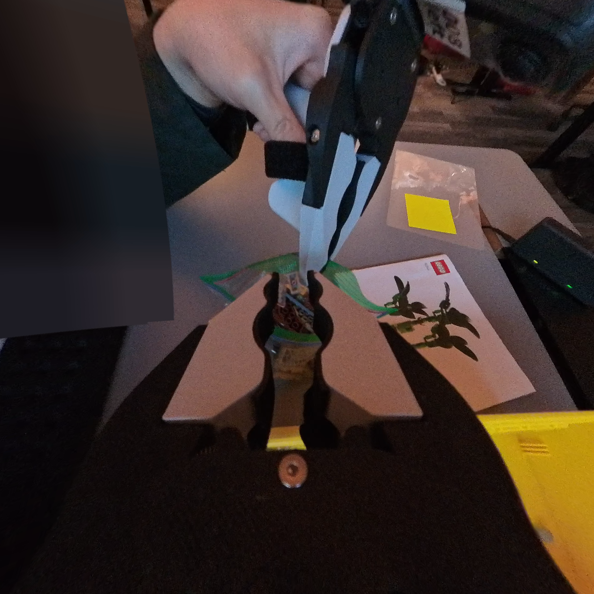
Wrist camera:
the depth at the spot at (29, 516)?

It's about 18.2 cm away.

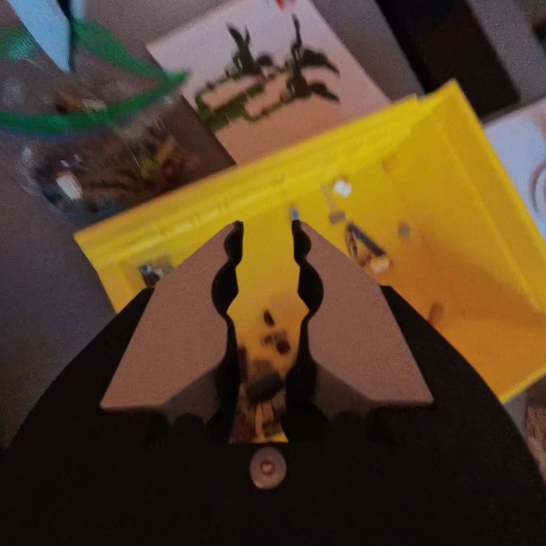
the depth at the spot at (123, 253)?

It's about 22.4 cm away.

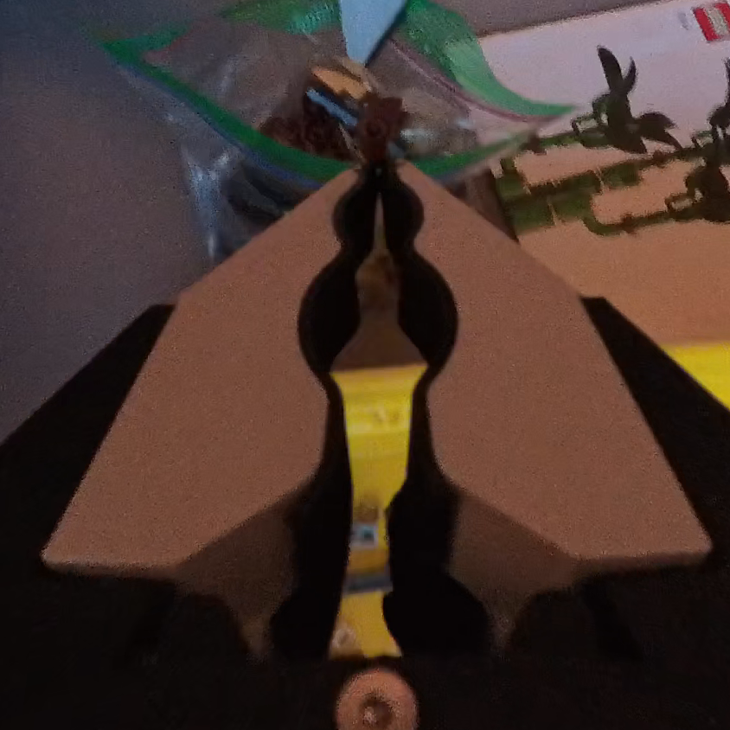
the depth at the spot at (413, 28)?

It's about 19.8 cm away.

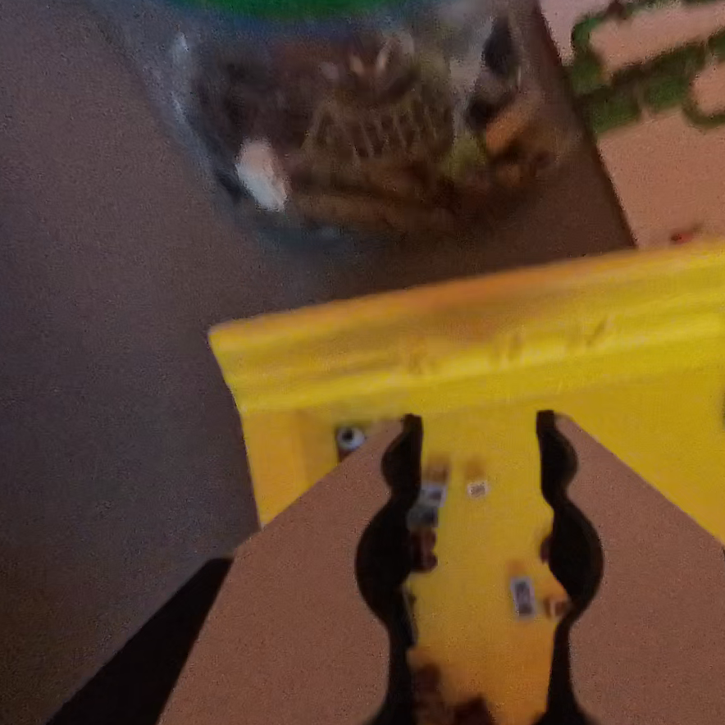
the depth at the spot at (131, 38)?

It's about 28.9 cm away.

